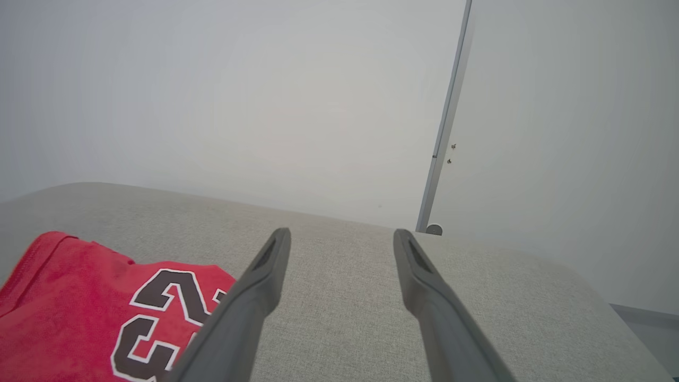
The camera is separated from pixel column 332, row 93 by 587 millimetres.
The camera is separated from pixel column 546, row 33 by 527 millimetres.
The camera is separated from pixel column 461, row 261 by 388 millimetres.
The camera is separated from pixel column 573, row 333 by 280 millimetres.
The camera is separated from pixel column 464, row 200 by 718 millimetres.
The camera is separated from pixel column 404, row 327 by 271 millimetres.
